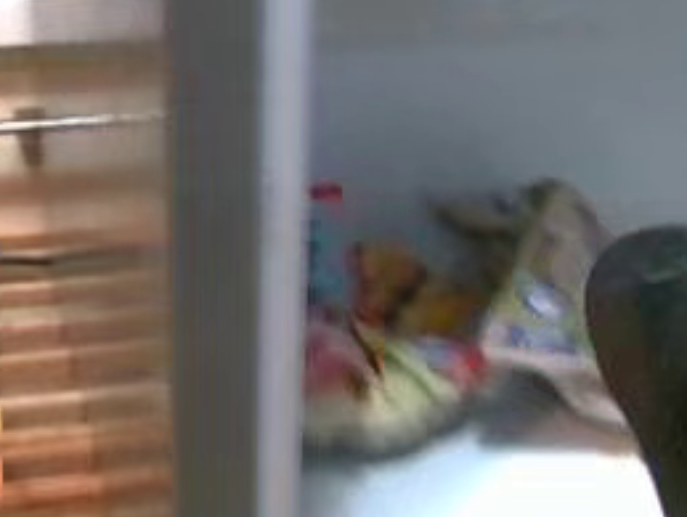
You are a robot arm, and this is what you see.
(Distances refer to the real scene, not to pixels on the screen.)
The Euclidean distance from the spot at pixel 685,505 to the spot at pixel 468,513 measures 0.319 m.
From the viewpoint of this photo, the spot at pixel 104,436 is 0.442 m away.
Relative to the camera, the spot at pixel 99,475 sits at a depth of 0.460 m.
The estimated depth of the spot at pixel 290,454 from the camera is 0.300 m.
